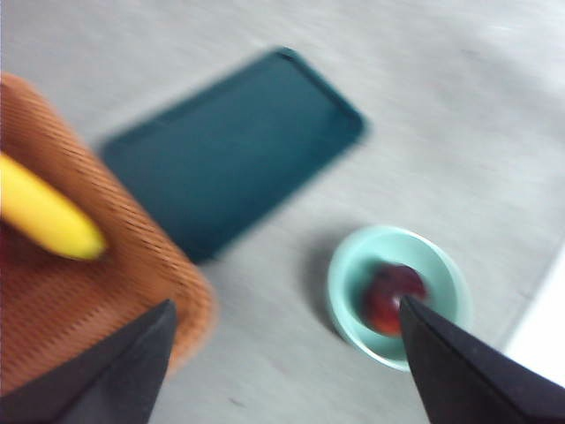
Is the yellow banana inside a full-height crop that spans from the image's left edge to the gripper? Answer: Yes.
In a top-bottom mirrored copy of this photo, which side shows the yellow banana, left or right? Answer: Left.
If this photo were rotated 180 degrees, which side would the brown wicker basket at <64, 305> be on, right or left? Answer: Right.
